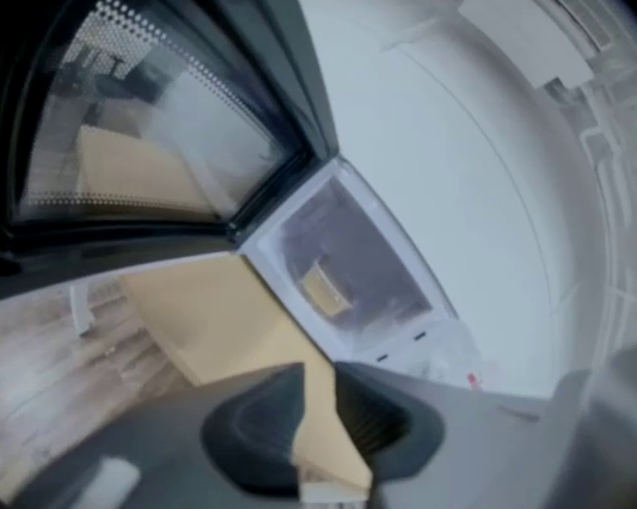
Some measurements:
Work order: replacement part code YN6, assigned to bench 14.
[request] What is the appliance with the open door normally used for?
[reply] Heating food
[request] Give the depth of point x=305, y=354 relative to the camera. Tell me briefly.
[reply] Close to 11.0 inches.
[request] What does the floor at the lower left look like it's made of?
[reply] Wood planks
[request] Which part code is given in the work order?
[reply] YN6
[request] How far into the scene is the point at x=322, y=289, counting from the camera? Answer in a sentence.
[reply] It's about 12.4 inches away.
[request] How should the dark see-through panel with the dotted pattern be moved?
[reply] Swing it gently on its hinge and don't force it or let it slam.
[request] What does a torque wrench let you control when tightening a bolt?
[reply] How much turning force is applied
